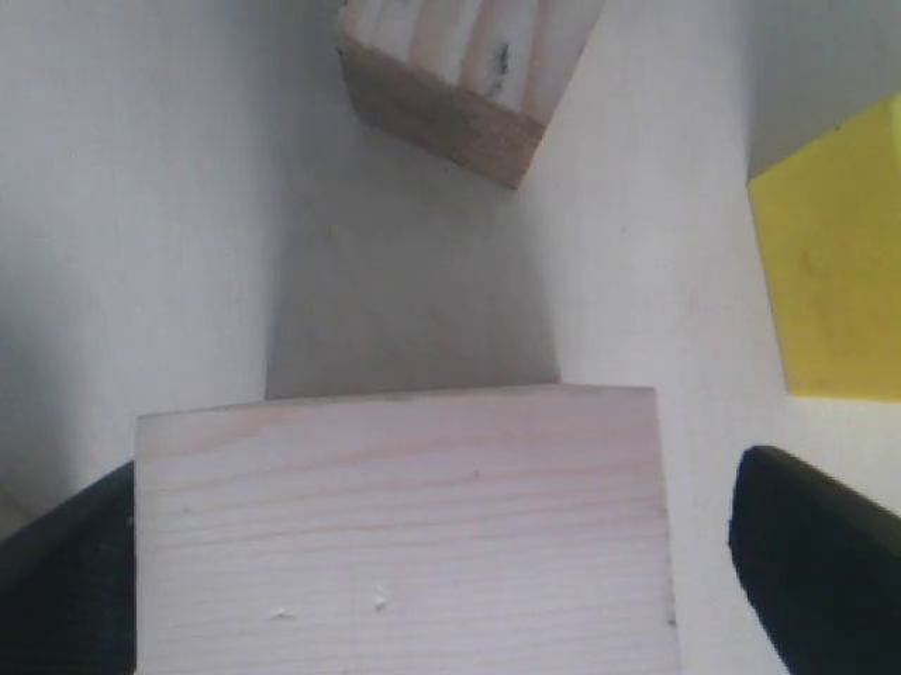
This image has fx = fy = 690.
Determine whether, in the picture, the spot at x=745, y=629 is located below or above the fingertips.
below
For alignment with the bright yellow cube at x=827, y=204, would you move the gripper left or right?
right
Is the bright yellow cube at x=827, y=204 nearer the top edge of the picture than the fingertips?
yes
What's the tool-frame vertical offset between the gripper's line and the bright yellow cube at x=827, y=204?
4.0 centimeters up
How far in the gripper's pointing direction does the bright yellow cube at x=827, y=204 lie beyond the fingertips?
5.5 centimeters
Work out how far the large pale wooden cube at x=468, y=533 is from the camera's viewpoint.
10.2 centimeters
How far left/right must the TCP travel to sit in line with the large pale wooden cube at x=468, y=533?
0.1 centimeters to the right
